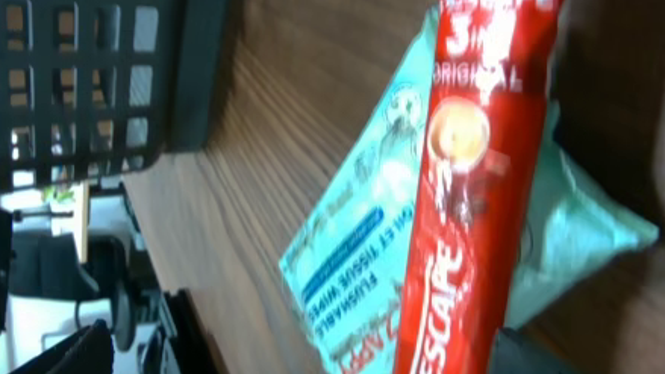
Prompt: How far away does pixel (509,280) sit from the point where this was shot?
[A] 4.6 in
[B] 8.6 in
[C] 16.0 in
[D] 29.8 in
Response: [A]

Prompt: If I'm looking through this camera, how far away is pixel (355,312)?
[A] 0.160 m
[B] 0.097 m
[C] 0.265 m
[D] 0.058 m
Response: [A]

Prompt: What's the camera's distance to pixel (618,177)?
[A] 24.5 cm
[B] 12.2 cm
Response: [B]

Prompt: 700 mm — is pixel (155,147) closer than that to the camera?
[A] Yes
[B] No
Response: [A]

